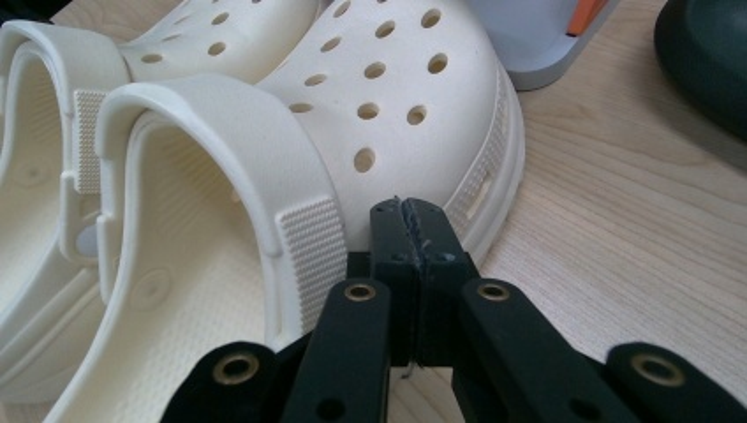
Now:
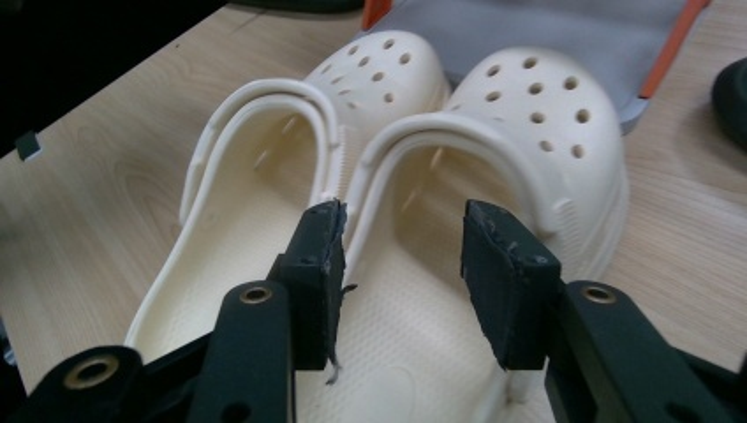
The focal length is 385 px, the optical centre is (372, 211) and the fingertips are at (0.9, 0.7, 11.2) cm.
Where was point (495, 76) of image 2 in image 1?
[342, 16]
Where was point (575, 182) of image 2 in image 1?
[395, 159]
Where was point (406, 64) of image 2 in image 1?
[258, 2]
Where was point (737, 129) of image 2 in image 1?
[676, 75]
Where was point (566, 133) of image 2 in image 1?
[407, 89]
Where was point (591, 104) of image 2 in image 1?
[451, 46]
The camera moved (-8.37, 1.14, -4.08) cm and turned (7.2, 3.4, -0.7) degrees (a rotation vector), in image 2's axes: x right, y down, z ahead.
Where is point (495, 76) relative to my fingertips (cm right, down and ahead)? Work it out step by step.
In image 1: (342, 16)
Lens distortion: small
Without the rotation = (342, 16) rotated by (-7.2, -3.4, 0.7) degrees = (323, 72)
Parallax in x = 323 - 495 = -172 px
Pixels from centre = 323 - 372 = -49 px
Depth = (focal length * move right - pixels from centre * move ahead) / parallax = (385 * (-8.37) - (-49) * (-4.08)) / (-172) = (-3222.45 - 199.92) / (-172) = -3422.37 / (-172) = 19.9 cm
Right of the camera = (x - centre x) * depth / focal length = (495 - 372) * 19.9 / 385 = 6.4 cm
Down from the camera = (y - centre y) * depth / focal length = (76 - 211) * 19.9 / 385 = -7.0 cm
Offset = (right, down, depth) - fingertips = (6.4, -7.0, 19.9) - (0.9, 0.7, 11.2) = (5.5, -7.7, 8.7) cm
Is that point where the fingertips would close? no
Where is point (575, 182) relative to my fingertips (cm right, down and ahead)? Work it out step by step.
In image 1: (395, 159)
Lens distortion: small
Without the rotation = (395, 159) rotated by (-7.2, -3.4, 0.7) degrees = (372, 208)
Parallax in x = 372 - 575 = -203 px
Pixels from centre = 372 - 372 = 0 px
Depth = (focal length * move right - pixels from centre * move ahead) / parallax = (385 * (-8.37) - 0 * (-4.08)) / (-203) = (-3222.45 - 0) / (-203) = -3222.45 / (-203) = 15.9 cm
Right of the camera = (x - centre x) * depth / focal length = (575 - 372) * 15.9 / 385 = 8.4 cm
Down from the camera = (y - centre y) * depth / focal length = (182 - 211) * 15.9 / 385 = -1.2 cm
Offset = (right, down, depth) - fingertips = (8.4, -1.2, 15.9) - (0.9, 0.7, 11.2) = (7.5, -1.9, 4.7) cm
Is that point where the fingertips would close? no
